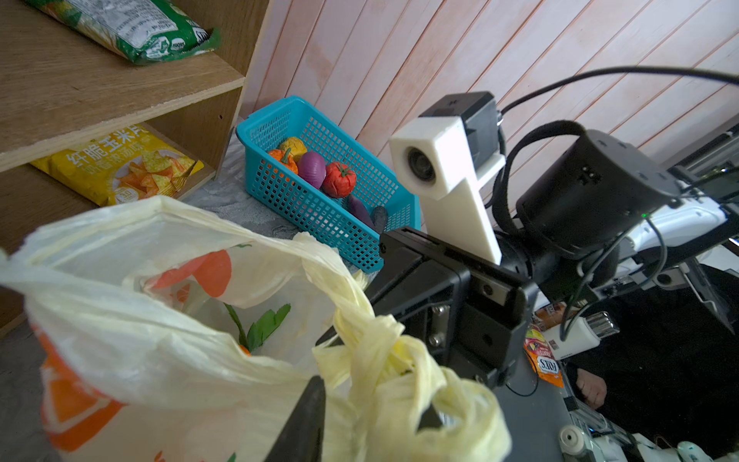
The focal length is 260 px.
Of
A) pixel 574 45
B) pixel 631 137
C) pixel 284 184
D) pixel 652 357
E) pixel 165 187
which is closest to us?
pixel 165 187

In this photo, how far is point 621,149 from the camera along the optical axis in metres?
0.15

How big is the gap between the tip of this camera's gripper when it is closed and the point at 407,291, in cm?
5.8

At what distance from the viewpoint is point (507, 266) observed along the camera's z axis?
0.17m

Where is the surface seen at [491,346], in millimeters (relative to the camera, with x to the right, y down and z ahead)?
(72, 56, 143)

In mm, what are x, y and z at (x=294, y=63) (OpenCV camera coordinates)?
(-150, -363, 573)

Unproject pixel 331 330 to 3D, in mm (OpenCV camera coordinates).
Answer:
(-16, 45, 136)

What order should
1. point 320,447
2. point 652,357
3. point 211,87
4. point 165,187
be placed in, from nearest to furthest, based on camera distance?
point 320,447 < point 211,87 < point 165,187 < point 652,357

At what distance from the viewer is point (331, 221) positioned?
438 mm

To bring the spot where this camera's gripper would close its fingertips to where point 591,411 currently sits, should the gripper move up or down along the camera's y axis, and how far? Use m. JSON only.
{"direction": "down", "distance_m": 0.387}

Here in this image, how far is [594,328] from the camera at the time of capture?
2.305ft

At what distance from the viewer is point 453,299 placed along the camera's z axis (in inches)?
5.61

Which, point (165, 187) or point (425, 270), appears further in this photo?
point (165, 187)

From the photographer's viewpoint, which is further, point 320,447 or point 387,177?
point 387,177

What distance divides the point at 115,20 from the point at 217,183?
243 millimetres

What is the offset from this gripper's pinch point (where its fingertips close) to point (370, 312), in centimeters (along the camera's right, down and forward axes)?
(0.4, -1.9, 2.3)

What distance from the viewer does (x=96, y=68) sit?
0.20 meters

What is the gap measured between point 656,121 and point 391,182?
54.9 centimetres

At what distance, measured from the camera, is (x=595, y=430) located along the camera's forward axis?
671mm

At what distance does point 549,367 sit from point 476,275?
0.74m

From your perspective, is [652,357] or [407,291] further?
[652,357]

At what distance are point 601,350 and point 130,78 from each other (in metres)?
1.31

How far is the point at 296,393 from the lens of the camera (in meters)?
0.13

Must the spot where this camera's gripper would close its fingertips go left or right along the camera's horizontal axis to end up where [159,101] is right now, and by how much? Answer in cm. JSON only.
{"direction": "left", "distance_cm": 17.2}

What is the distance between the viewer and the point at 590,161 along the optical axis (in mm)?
147

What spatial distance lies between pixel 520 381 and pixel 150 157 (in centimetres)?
80.9

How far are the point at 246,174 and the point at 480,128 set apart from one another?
0.39 metres
